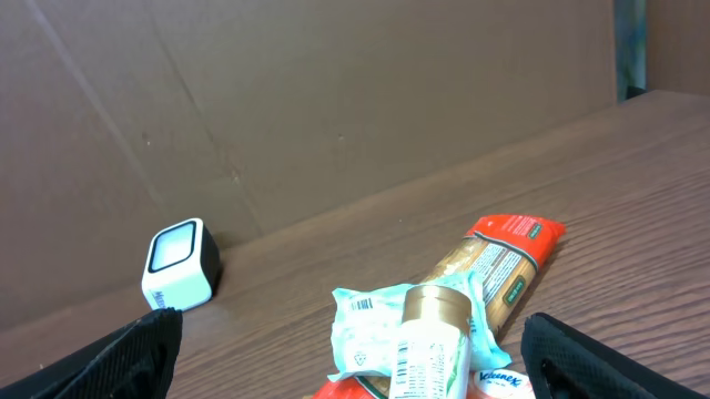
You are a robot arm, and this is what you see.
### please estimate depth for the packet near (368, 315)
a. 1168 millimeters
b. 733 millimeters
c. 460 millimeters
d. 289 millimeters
d

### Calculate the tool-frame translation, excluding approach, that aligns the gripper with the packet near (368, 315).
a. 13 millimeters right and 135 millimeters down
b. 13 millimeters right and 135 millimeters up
a

